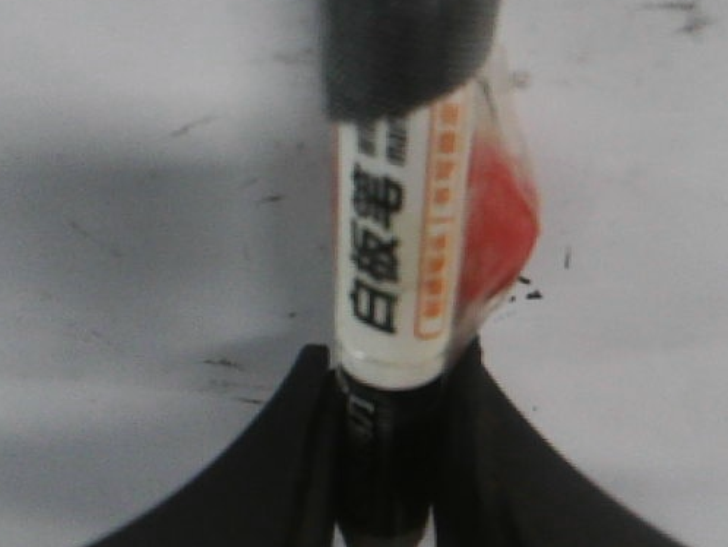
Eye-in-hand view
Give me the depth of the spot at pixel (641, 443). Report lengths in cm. 14.7cm
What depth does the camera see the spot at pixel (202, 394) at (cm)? 15.3cm
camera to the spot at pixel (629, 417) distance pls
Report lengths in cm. 14.2cm
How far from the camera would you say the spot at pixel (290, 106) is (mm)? 103mm
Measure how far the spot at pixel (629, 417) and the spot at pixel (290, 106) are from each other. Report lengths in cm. 9.1cm
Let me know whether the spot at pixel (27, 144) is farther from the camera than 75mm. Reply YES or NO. YES
